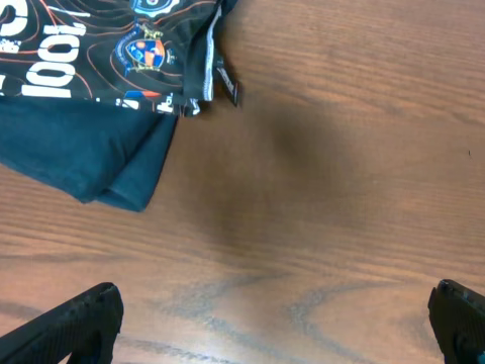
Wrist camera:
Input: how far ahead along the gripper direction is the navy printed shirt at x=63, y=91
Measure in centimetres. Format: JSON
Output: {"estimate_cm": 17.7}
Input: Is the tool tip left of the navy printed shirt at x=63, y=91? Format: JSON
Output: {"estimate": false}
